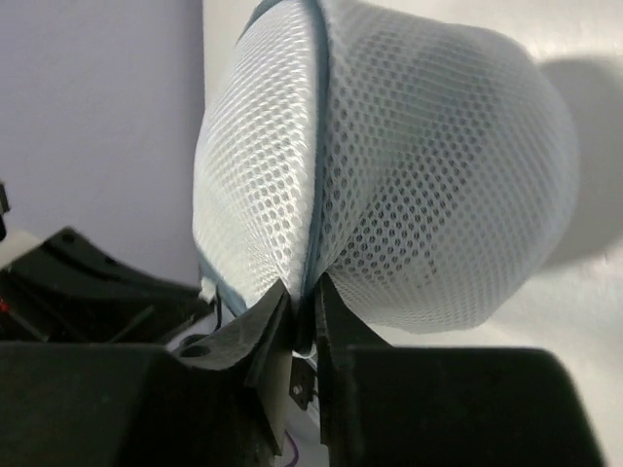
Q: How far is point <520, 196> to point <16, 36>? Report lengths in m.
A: About 0.65 meters
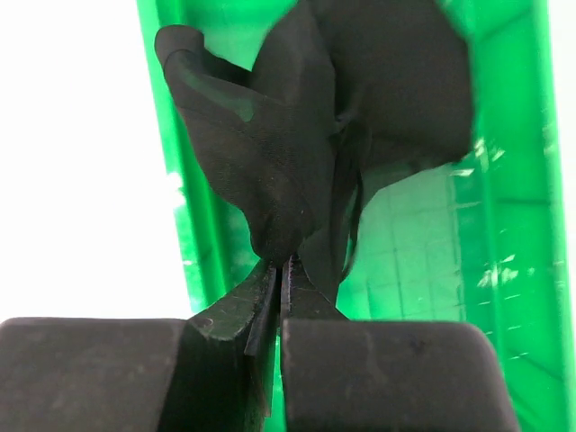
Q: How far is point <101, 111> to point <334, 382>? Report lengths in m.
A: About 0.28 meters
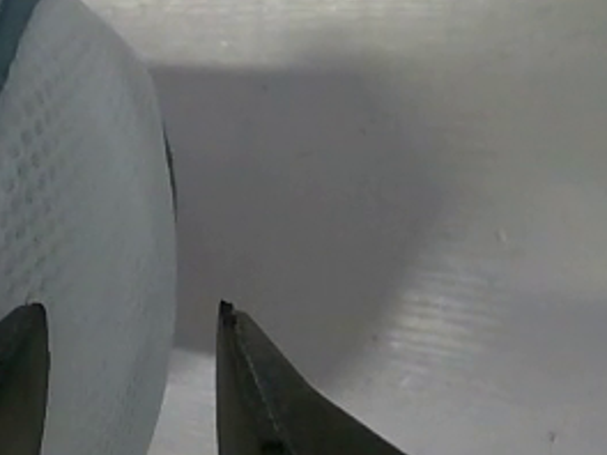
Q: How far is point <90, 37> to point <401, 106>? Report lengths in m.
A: About 0.12 meters
